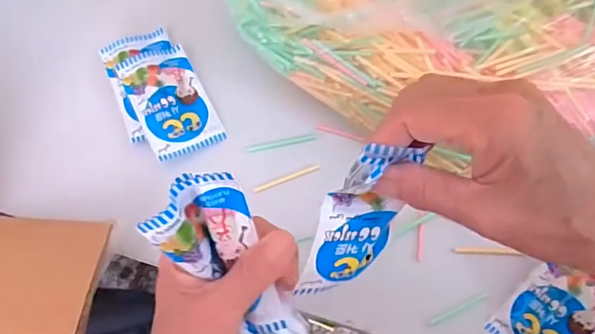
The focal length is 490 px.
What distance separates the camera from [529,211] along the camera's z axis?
0.202m

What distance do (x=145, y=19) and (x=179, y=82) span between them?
62.0 cm

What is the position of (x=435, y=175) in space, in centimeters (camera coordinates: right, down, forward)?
(6.4, 0.4, 22.8)

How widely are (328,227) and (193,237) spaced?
0.225 feet

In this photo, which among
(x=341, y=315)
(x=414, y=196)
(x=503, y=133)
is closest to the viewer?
(x=503, y=133)

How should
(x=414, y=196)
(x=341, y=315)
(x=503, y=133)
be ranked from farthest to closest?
(x=341, y=315) → (x=414, y=196) → (x=503, y=133)

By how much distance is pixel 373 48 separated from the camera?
398 mm

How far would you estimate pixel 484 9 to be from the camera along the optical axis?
412 mm

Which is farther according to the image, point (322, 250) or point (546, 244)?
point (322, 250)

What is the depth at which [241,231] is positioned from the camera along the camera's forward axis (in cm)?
25.4

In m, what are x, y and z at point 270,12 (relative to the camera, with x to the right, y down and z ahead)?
(-0.023, -0.130, 0.413)

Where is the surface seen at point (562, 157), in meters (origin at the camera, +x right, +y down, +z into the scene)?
(0.106, -0.004, 0.196)

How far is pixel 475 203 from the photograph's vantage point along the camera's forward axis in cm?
21.4

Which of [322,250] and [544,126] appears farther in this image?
[322,250]

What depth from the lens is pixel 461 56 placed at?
1.322 feet

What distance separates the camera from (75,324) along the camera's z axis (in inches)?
13.25

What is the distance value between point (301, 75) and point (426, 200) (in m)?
0.230

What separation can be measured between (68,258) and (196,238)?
15.8 cm

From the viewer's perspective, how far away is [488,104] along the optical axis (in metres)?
0.200

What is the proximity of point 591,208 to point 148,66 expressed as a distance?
0.373m

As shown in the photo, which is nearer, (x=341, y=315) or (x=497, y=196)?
(x=497, y=196)

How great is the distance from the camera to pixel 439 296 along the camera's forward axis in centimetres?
40.7

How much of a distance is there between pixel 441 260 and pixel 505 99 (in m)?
0.240
